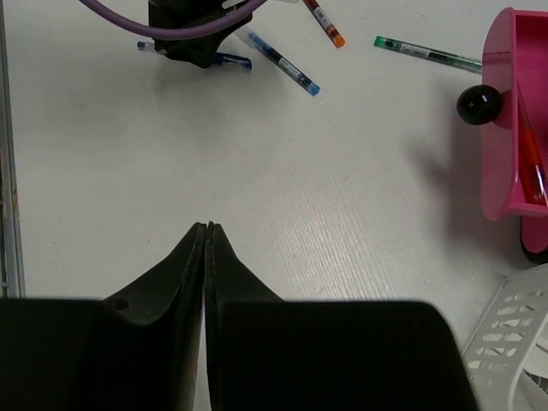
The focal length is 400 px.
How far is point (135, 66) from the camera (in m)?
0.486
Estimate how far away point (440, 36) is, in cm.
43.9
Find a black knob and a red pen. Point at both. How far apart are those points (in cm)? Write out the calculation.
Black knob: at (481, 104), depth ~ 29.5 cm
Red pen: at (322, 20), depth ~ 46.3 cm
Gap across the image ~ 15.5 cm
Depth gap = 46.3 - 29.5 = 16.8 cm
Distance = sqrt(gap across the image**2 + depth gap**2) = sqrt(15.5**2 + 16.8**2) = 22.9 cm
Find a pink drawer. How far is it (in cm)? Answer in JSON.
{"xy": [513, 112], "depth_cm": 27.5}
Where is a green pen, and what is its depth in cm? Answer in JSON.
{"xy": [426, 50], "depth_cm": 42.7}
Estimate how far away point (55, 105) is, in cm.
48.1
